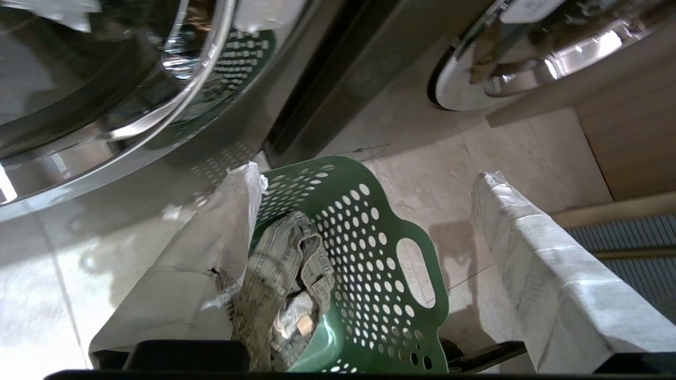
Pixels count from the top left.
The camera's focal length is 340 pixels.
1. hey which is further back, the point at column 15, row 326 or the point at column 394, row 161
the point at column 394, row 161
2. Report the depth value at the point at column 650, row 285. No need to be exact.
about 79 centimeters
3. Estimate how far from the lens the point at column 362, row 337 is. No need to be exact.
about 66 centimeters
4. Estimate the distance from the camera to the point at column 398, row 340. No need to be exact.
about 56 centimeters
